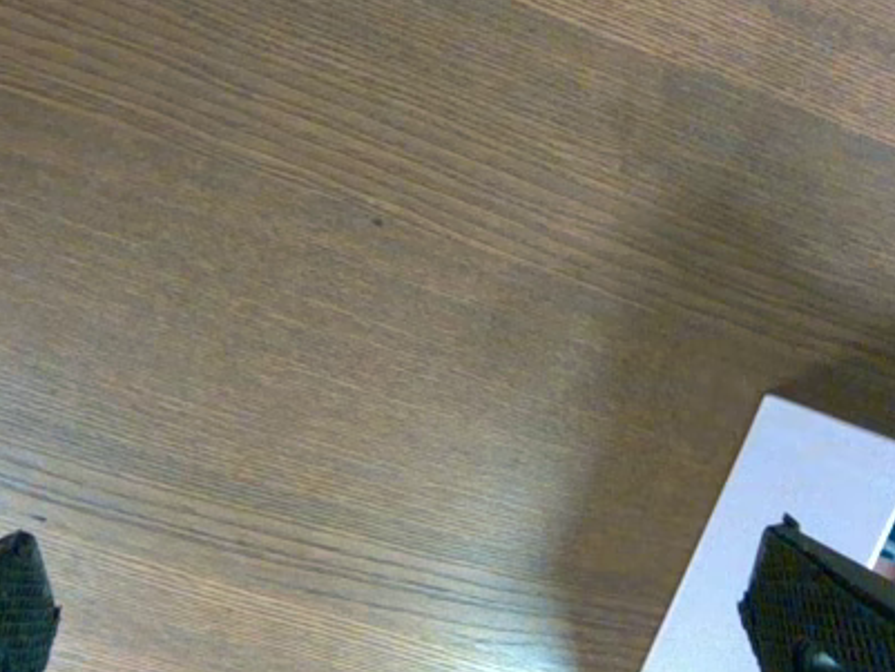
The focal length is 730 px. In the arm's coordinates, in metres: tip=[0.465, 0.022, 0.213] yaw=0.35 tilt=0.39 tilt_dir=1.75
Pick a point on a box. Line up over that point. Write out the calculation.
Box: at (829, 472)
Where the gripper would land: (368, 354)
Offset right in the image ≈ 0.174 m
Offset up in the image ≈ -0.038 m
Image right, in the arm's axes = (cos(yaw), sin(yaw)) = (cos(0.35), sin(0.35)) = (0.939, 0.343)
Image up, in the arm's axes = (-sin(yaw), cos(yaw)) = (-0.343, 0.939)
Move = offset right * image right + offset up * image up = 0.174 * (0.939, 0.343) + (-0.038) * (-0.343, 0.939) = (0.176, 0.024) m
New position = tip + move = (0.465, 0.022) + (0.176, 0.024) = (0.641, 0.046) m
Distance to move = sqrt(0.176^2 + 0.024^2) = 0.178 m
Lined up before moving (within 0.02 m)? 0.178 >= 0.02, so no
